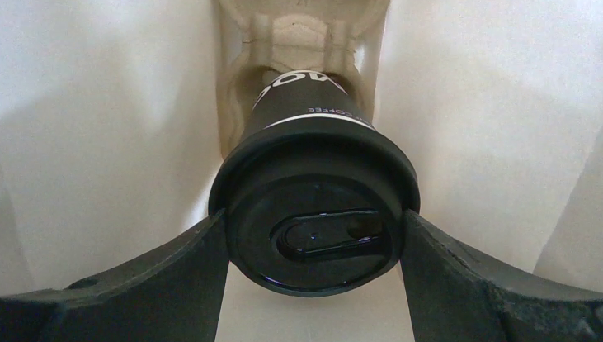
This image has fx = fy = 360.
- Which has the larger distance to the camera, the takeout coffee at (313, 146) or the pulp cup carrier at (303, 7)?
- the pulp cup carrier
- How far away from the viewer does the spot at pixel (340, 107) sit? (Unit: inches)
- 6.3 inches
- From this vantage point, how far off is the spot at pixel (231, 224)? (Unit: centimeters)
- 13.8 centimeters
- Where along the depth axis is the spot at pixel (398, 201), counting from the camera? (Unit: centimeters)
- 14.3 centimeters
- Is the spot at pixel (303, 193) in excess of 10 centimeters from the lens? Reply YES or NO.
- YES
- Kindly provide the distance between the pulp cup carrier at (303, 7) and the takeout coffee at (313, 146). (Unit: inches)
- 6.4 inches
